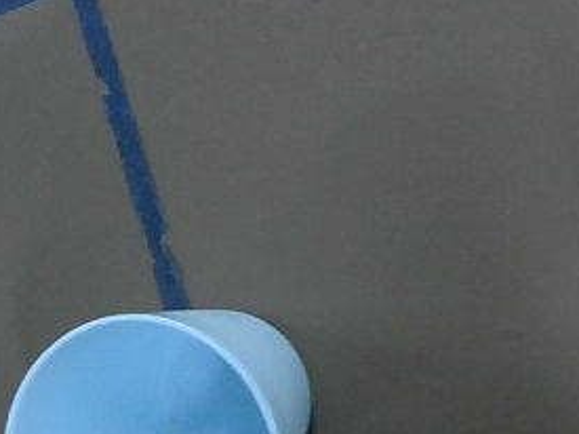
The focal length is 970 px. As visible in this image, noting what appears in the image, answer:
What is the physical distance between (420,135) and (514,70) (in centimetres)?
3.6

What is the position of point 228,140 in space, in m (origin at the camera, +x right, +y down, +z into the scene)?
(-0.021, -0.026, 0.332)

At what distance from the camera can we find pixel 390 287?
32.2cm

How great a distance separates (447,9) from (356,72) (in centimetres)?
3.6

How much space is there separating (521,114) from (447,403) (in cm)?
9.5

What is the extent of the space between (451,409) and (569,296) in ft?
0.171

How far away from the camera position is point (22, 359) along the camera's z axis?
0.356 meters

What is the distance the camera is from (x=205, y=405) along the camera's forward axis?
13.01 inches

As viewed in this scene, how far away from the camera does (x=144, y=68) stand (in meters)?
0.338

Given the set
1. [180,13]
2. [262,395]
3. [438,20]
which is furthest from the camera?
[180,13]

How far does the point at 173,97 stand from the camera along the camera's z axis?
336mm

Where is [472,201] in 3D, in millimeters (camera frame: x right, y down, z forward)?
(58, -5, 314)

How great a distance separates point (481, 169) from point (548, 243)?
0.031 meters

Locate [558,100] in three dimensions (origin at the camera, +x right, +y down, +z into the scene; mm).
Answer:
(84, -37, 306)

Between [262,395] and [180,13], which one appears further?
[180,13]

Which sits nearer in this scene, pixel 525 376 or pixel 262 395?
pixel 262 395

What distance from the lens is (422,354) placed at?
0.321 meters

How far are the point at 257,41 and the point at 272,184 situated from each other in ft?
0.161

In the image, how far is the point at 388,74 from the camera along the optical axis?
12.52 inches

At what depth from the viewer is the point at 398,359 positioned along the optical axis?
32.3cm

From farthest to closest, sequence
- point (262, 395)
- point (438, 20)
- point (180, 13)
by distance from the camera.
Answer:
1. point (180, 13)
2. point (438, 20)
3. point (262, 395)

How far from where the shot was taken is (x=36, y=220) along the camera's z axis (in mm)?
351
